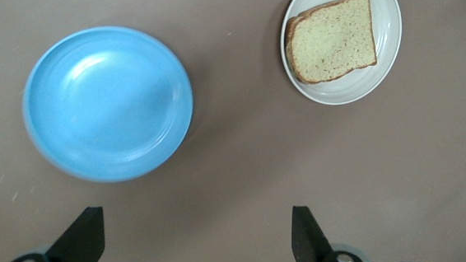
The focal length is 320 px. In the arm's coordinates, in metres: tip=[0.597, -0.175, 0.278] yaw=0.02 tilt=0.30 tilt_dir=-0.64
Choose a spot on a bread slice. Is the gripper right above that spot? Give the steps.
Bread slice: pixel (330, 44)
Where the gripper would land: (161, 87)
Gap right in the image ≈ 0.238 m
Gap up in the image ≈ 0.047 m
Image right, in the arm's axes = (cos(yaw), sin(yaw)) = (cos(0.02), sin(0.02)) = (1.000, 0.020)
Image up, in the arm's axes = (-sin(yaw), cos(yaw)) = (-0.020, 1.000)
Move = gap right * image right + gap up * image up = 0.238 * (1.000, 0.020) + 0.047 * (-0.020, 1.000) = (0.237, 0.052) m
New position = tip + move = (0.597, -0.175) + (0.237, 0.052) = (0.834, -0.123) m
Distance to move = sqrt(0.237^2 + 0.052^2) = 0.243 m
Lined up (within 0.02 m)? 0.243 >= 0.02, so no
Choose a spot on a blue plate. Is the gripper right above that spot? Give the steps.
Blue plate: pixel (107, 101)
Where the gripper would land: (161, 87)
Gap right in the image ≈ -0.070 m
Gap up in the image ≈ -0.014 m
Image right, in the arm's axes = (cos(yaw), sin(yaw)) = (cos(0.02), sin(0.02)) = (1.000, 0.020)
Image up, in the arm's axes = (-sin(yaw), cos(yaw)) = (-0.020, 1.000)
Move = gap right * image right + gap up * image up = -0.070 * (1.000, 0.020) + (-0.014) * (-0.020, 1.000) = (-0.070, -0.015) m
New position = tip + move = (0.597, -0.175) + (-0.070, -0.015) = (0.527, -0.190) m
Distance to move = sqrt((-0.070)^2 + (-0.015)^2) = 0.072 m
Lined up (within 0.02 m)? 0.072 >= 0.02, so no
